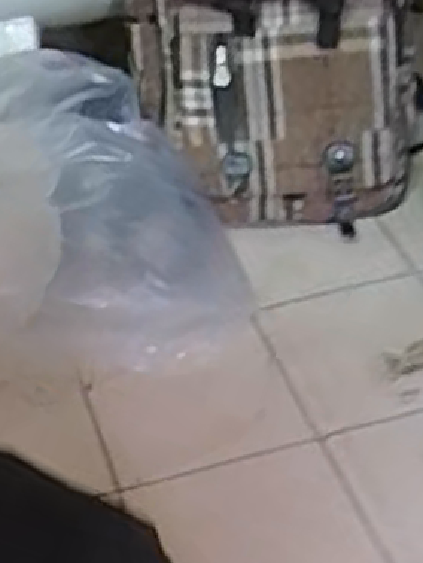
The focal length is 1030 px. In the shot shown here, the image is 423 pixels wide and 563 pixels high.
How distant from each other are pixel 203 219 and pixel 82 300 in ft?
0.588

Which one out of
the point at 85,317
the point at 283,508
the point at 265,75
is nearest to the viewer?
the point at 283,508

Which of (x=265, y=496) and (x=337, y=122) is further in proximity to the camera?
(x=337, y=122)

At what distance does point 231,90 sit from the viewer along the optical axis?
3.818ft

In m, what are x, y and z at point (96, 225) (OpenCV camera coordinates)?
(-0.114, -0.054, 1.030)

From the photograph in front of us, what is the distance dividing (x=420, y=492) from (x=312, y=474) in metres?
0.099

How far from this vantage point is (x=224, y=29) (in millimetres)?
1176

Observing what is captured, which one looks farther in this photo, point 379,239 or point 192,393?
point 379,239

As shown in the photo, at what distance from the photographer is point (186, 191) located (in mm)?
1086

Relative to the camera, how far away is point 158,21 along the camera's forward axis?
46.39 inches

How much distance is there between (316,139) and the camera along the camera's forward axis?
116.9 cm

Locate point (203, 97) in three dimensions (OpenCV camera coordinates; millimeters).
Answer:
(-9, -202, 1175)

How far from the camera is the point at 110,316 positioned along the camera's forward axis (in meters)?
0.979

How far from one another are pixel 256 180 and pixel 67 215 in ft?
0.813

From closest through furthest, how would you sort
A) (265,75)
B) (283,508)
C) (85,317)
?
(283,508)
(85,317)
(265,75)

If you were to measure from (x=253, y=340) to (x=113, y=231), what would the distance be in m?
0.179

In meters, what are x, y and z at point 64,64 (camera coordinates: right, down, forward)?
(-0.153, -0.223, 1.106)

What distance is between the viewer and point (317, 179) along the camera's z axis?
117.7 centimetres

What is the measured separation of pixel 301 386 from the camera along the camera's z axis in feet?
3.333

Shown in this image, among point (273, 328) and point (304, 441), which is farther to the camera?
point (273, 328)

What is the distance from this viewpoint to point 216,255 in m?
1.074

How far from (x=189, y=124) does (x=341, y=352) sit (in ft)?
1.016

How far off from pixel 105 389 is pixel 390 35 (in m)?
0.486
